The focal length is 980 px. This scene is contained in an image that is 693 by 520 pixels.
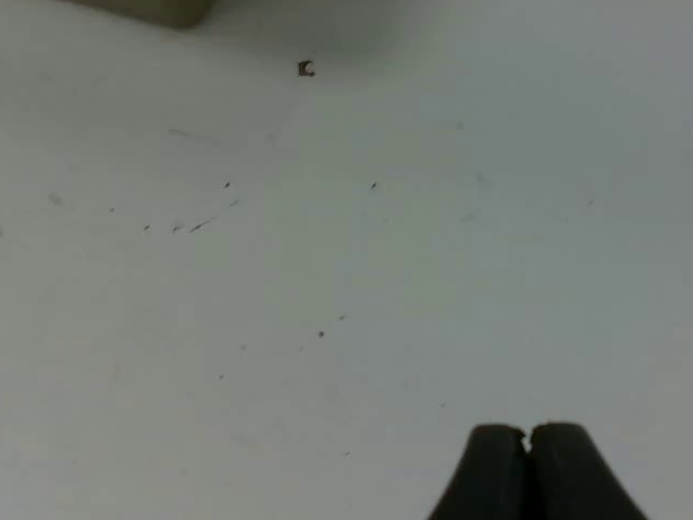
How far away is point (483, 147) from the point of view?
0.50 meters

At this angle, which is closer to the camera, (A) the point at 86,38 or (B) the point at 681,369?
(B) the point at 681,369

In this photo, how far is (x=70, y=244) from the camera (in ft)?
1.58

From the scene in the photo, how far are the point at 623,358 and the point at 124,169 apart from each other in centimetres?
25.6

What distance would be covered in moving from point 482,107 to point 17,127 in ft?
0.76

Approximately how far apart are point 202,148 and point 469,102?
0.14 meters

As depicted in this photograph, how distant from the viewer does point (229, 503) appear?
41.4 centimetres

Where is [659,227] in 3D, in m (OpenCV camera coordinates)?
(0.155, -0.016, 0.476)

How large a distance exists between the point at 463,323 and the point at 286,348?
81 mm

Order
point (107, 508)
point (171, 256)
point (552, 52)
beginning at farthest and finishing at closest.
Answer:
point (552, 52) → point (171, 256) → point (107, 508)

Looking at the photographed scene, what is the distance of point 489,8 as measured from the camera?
1.803 ft

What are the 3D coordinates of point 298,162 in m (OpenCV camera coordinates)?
(-0.024, -0.049, 0.502)

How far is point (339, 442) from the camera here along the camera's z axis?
0.43m

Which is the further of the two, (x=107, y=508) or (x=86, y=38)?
(x=86, y=38)

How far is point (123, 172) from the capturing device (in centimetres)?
50.0

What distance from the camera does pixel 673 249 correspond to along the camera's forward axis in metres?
0.47

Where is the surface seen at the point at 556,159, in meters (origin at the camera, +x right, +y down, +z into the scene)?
(0.108, -0.052, 0.499)

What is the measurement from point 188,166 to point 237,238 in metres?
0.05

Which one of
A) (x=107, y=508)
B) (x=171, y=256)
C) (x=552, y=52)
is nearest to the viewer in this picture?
(x=107, y=508)

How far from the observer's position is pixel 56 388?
17.48 inches

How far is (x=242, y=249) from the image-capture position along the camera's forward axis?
0.48 metres

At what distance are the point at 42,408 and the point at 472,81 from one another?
26.3 cm
